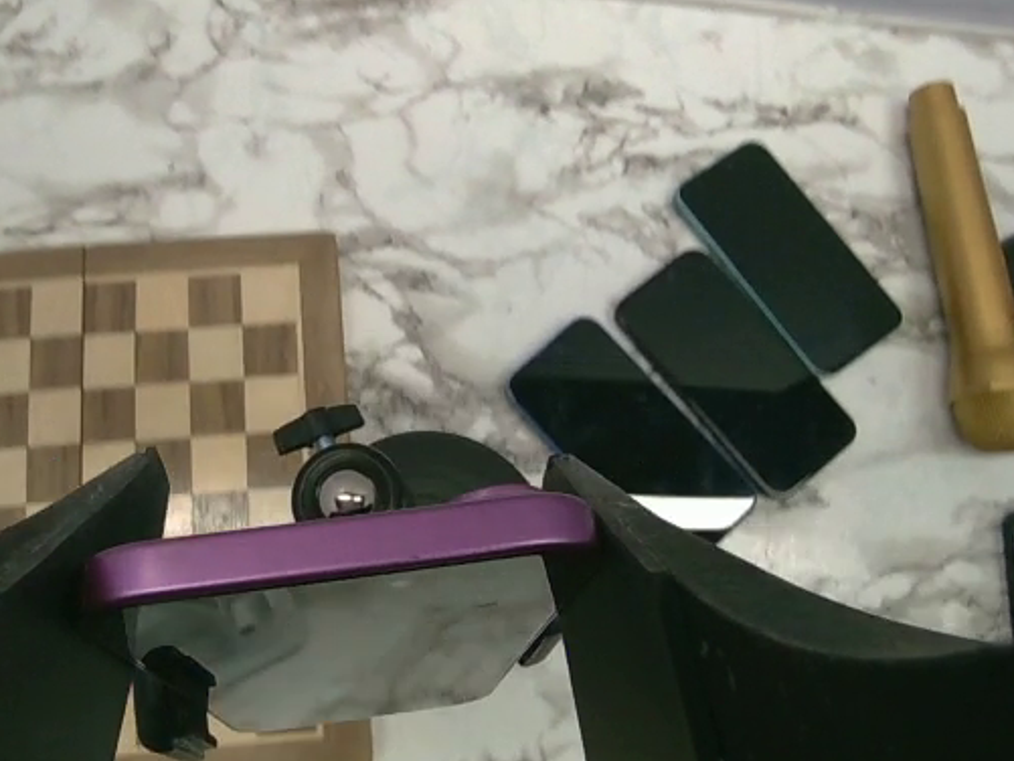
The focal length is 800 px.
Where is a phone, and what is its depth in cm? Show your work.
Position in the image: (745, 211)
Opposite edges: (711, 166), (863, 351)
Apparent size = √((863 - 711)² + (351 - 166)²) = 239 px
True size ≈ 14.3 cm
Distance from the camera = focal length · true size / apparent size = 800 · 14.3 / 239 = 47.9 cm
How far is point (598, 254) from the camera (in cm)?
48.7
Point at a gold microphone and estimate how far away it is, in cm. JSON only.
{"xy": [988, 379], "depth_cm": 43.4}
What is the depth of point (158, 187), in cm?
49.2
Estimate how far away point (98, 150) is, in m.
0.497
